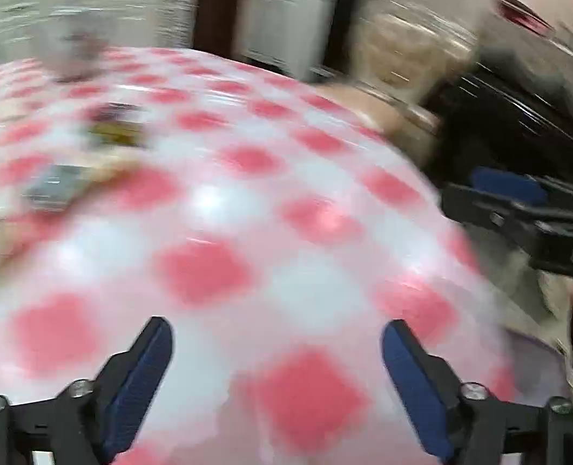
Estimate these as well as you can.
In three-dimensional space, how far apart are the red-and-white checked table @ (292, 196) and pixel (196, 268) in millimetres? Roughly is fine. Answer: Approximately 126 mm
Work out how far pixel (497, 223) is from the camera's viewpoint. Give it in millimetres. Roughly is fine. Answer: Approximately 167 mm
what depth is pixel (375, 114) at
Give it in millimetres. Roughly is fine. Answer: Approximately 1438 mm
